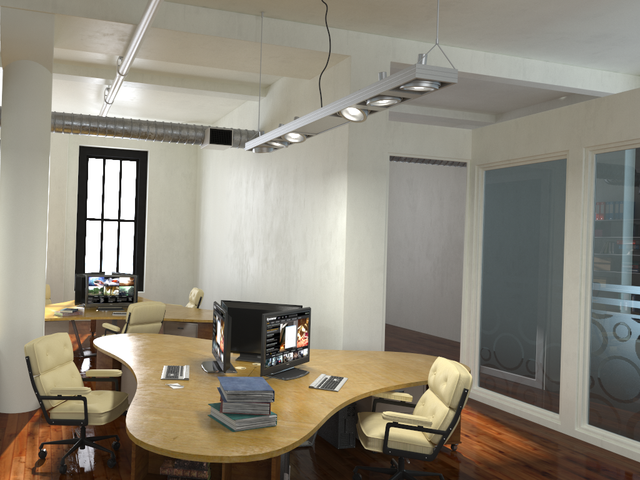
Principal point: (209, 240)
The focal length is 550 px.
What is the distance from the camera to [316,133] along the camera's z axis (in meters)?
5.08

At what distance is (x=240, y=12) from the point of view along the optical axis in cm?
619

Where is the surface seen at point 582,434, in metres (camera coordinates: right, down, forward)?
(3.73, 1.94, 5.54)

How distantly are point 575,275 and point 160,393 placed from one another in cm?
447

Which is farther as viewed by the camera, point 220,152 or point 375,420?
point 220,152

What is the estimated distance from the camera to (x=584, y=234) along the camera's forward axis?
5617 millimetres

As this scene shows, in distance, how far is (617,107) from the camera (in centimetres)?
531

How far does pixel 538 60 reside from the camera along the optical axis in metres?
7.42

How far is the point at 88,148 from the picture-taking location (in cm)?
1270

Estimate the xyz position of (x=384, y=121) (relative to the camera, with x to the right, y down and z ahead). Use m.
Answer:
(2.13, -1.44, 6.75)

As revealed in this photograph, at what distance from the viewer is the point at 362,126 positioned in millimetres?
6663

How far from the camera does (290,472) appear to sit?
4.54 metres

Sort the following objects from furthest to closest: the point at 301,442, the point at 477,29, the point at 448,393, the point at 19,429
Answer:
the point at 477,29 > the point at 19,429 > the point at 448,393 > the point at 301,442

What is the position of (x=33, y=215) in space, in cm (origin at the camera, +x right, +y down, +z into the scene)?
(-187, -26, 588)

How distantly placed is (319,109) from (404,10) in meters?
2.44

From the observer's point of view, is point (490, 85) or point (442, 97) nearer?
point (490, 85)

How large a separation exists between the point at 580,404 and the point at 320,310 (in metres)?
2.88

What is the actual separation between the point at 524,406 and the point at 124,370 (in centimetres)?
450

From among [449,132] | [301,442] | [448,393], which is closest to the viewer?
[301,442]

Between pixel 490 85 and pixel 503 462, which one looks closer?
pixel 503 462

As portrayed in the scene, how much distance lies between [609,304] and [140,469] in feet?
15.8

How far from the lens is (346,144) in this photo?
664 centimetres

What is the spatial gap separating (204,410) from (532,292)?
4.51 metres
